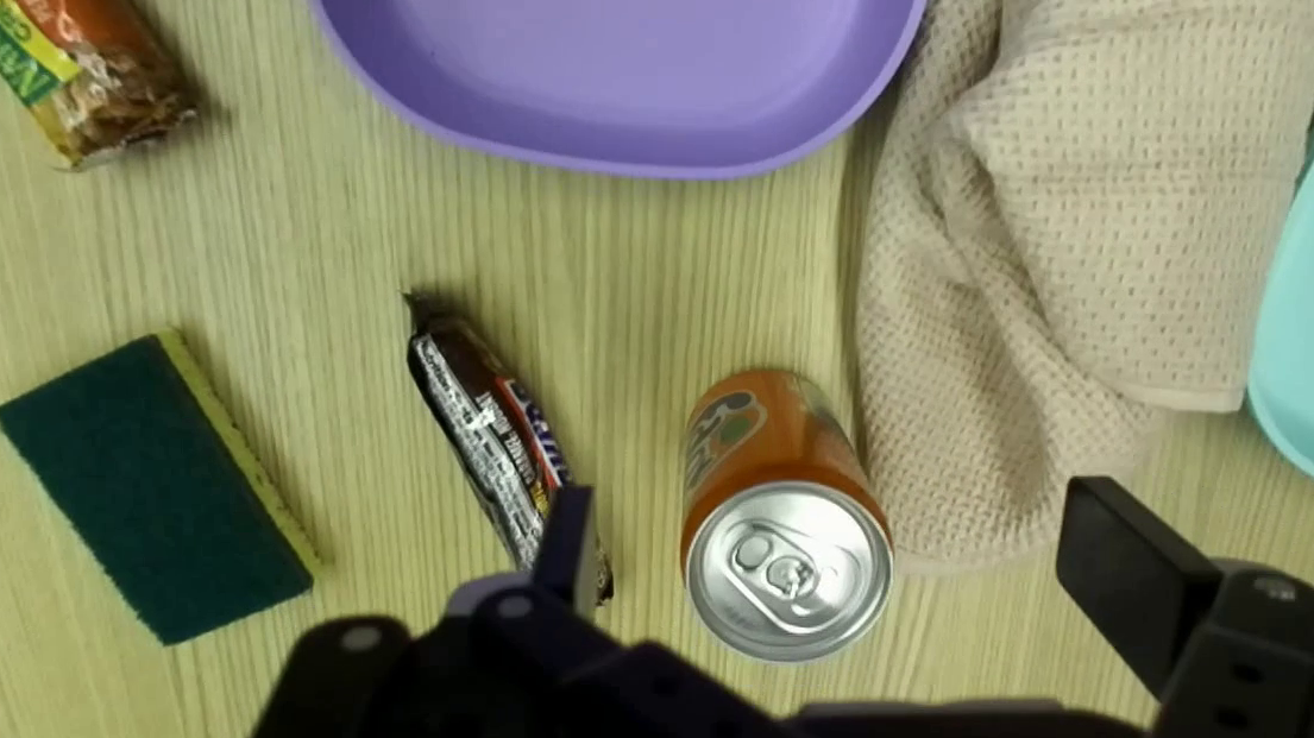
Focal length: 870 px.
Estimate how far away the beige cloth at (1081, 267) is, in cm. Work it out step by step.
True size ≈ 11.8 cm
Edge pixels: (864, 203), (1254, 318)
Size in the image = √((1254 - 864)² + (318 - 203)²) = 407 px
Distance from the camera = focal length × true size / size in the image = 870 × 11.8 / 407 = 25.2 cm
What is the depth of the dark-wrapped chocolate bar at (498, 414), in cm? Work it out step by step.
True size ≈ 3.1 cm
Edge pixels: (451, 441), (530, 398)
Size in the image = √((530 - 451)² + (441 - 398)²) = 90 px
Distance from the camera = focal length × true size / size in the image = 870 × 3.1 / 90 = 30.0 cm
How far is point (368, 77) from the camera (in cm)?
25.8
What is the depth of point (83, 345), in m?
0.32
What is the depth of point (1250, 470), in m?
0.32
